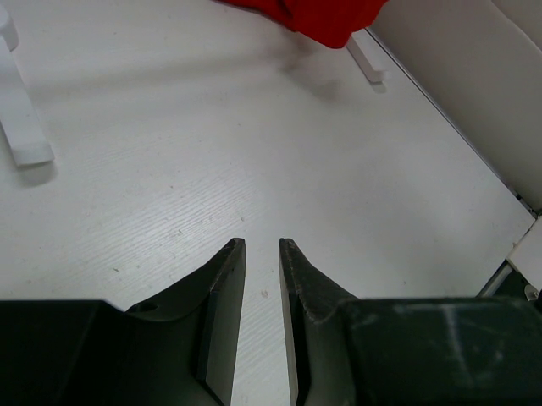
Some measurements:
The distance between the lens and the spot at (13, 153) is 11.6 in.
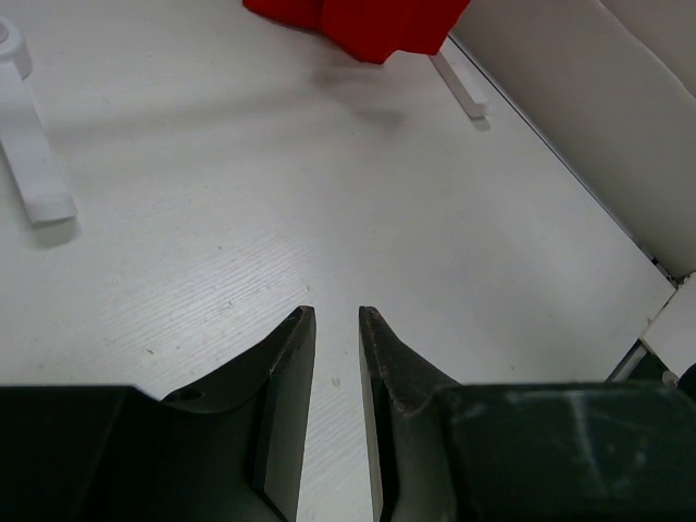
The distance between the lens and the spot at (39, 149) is 12.8 in.
